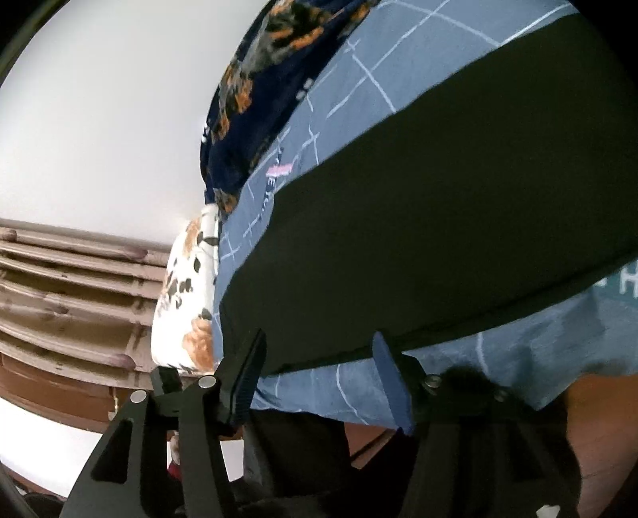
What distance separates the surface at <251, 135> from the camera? 44.6 cm.
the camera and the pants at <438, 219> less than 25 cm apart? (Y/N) Y.
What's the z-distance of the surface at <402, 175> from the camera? 16.1 cm.
